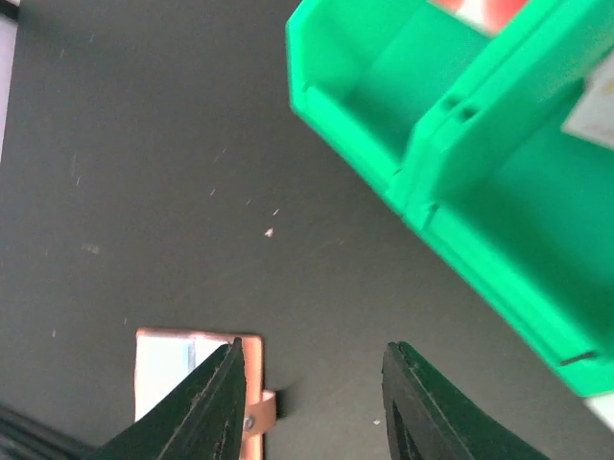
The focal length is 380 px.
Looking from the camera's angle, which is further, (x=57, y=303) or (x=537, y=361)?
(x=57, y=303)

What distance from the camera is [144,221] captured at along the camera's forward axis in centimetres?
40.5

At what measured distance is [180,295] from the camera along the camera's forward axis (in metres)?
0.36

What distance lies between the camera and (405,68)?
0.26 metres

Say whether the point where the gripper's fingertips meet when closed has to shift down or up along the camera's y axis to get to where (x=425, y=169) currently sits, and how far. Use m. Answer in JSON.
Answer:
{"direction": "up", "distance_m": 0.063}

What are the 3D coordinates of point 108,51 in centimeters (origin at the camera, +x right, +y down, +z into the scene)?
(-25.6, -23.7, 49.0)

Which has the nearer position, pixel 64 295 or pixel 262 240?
pixel 262 240

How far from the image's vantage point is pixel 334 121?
24.3cm

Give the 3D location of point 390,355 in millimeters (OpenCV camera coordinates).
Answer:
(20, 28, 85)

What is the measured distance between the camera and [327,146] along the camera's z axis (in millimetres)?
291

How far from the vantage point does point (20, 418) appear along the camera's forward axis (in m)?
0.51

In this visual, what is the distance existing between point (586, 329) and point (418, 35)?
206 mm

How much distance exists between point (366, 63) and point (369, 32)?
0.02 m

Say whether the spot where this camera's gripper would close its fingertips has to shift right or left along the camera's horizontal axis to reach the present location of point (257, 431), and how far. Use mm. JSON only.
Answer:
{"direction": "left", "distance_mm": 36}

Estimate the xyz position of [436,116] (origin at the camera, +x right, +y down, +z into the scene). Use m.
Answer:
(0.060, -0.052, 0.168)

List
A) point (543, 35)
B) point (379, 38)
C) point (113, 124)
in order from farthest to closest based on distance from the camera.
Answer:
point (113, 124) → point (379, 38) → point (543, 35)

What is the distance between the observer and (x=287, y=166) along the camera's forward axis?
1.016ft

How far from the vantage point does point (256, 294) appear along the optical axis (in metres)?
0.31

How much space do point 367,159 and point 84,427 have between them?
0.44m

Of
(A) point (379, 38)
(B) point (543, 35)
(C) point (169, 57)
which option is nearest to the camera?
(B) point (543, 35)

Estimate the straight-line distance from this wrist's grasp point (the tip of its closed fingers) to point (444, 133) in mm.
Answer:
119

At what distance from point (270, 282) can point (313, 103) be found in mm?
142

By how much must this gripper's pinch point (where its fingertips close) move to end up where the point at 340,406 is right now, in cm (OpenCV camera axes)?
(2.3, 8.9, 16.5)

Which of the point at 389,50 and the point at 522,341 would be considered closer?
the point at 522,341

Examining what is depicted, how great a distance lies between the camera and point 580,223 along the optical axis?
195mm

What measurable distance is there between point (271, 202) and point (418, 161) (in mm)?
157

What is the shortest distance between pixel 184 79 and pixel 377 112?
0.23m
